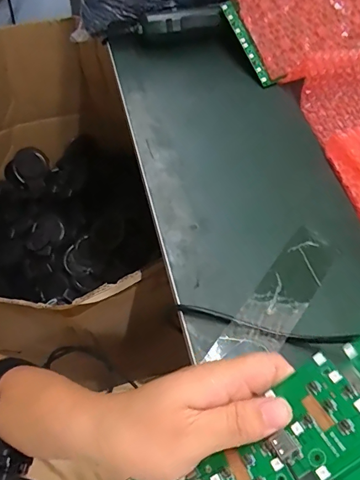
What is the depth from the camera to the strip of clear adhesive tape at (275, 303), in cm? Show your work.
Edges: (305, 227), (205, 362)
Real size across the line of sight: about 15.0 cm
Size in pixels = sqrt((305 - 205)^2 + (362 - 227)^2) = 168 px
Focal length: about 410 px
Distance = focal length * real size / size in pixels = 410 * 15.0 / 168 = 36.6 cm
